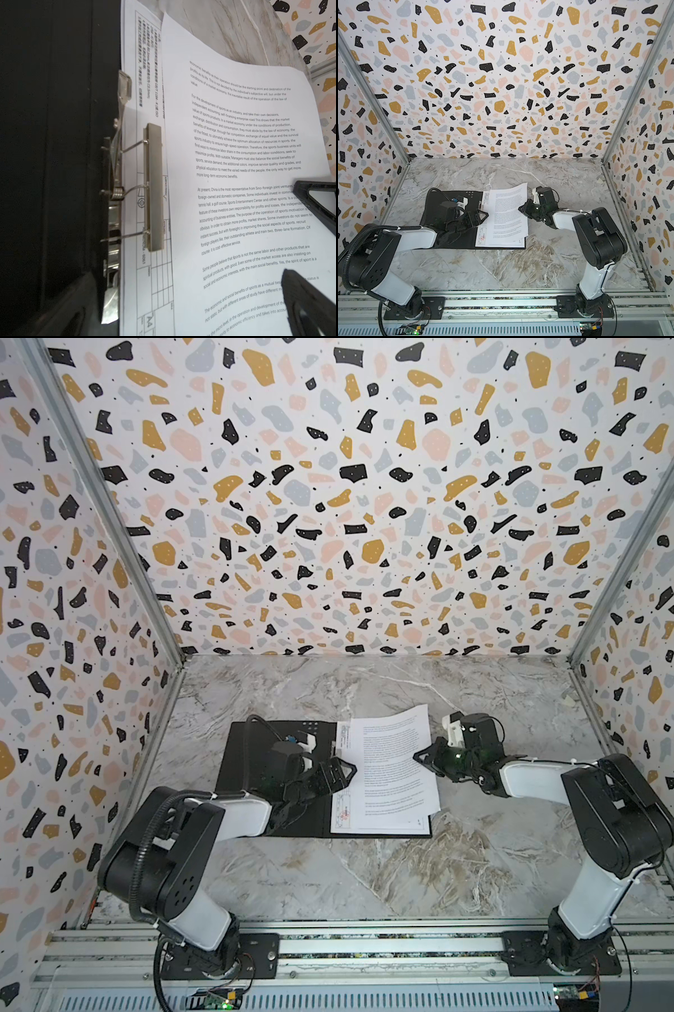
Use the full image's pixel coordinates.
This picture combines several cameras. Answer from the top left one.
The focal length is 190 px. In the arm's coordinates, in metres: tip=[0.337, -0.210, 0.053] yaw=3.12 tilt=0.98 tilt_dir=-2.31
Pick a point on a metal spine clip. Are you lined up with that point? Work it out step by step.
Metal spine clip: pixel (154, 187)
Spot straight below the gripper: (145, 271)
Offset right in the picture ~ -0.012 m (measured in the arm's xy plane; from this camera angle, the point appears right of the landing spot)
Offset up in the picture ~ 0.048 m
Picture right, in the arm's axes = (cos(yaw), sin(yaw)) = (cos(3.12), sin(3.12)) = (-1.000, 0.022)
Picture up, in the arm's axes = (-sin(yaw), cos(yaw)) = (-0.022, -1.000)
Move = offset right * picture right + offset up * picture up = -0.012 * (-1.000, 0.022) + 0.048 * (-0.022, -1.000) = (0.011, -0.048) m
Goal = tip + move = (0.337, -0.210) + (0.011, -0.048) = (0.348, -0.258) m
Length of the move = sqrt(0.011**2 + (-0.048)**2) = 0.049 m
Lined up (within 0.02 m)? 0.049 >= 0.02, so no
